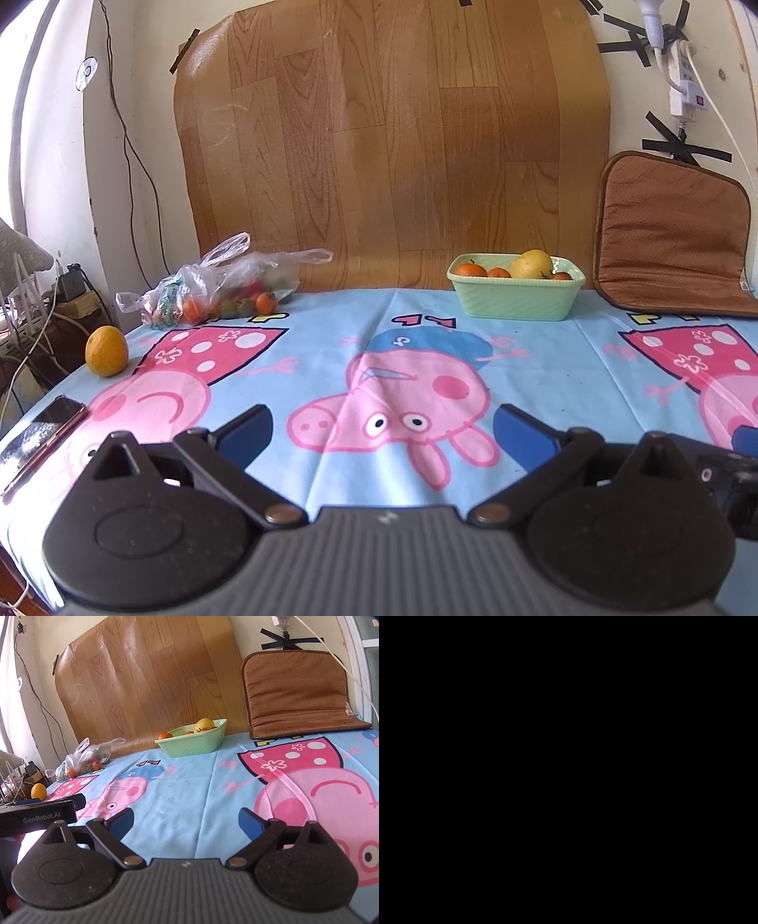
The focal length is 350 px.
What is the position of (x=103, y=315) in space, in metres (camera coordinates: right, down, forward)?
(-0.555, -0.020, 0.526)

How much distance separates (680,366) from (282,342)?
0.43 m

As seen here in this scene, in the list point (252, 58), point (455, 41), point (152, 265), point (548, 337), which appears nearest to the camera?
point (548, 337)

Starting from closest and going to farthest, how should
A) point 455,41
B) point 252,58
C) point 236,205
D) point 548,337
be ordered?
point 548,337, point 455,41, point 252,58, point 236,205

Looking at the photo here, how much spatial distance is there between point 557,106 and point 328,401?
0.50 m

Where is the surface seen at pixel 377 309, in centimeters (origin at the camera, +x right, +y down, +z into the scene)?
(-1.3, -2.1, 46.4)

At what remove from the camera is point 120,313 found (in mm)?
562

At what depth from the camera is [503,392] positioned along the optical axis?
0.27 meters

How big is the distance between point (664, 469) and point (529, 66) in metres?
0.55

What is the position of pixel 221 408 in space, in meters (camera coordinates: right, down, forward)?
(-0.147, 0.073, 0.281)

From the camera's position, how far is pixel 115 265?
0.56 metres

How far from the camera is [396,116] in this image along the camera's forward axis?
0.47 m

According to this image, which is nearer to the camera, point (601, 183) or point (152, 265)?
point (601, 183)

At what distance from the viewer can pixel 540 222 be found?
51.3 centimetres

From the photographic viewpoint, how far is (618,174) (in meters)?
0.43

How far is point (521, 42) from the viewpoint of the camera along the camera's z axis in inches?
14.82

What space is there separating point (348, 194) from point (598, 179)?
1.351 ft

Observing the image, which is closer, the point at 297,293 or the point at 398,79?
the point at 398,79

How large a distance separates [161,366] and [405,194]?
0.43 m

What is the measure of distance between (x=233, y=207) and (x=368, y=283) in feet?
0.99

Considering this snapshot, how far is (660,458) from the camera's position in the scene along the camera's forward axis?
6.9 centimetres

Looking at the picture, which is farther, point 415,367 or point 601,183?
point 601,183

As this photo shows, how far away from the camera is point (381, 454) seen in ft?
0.72
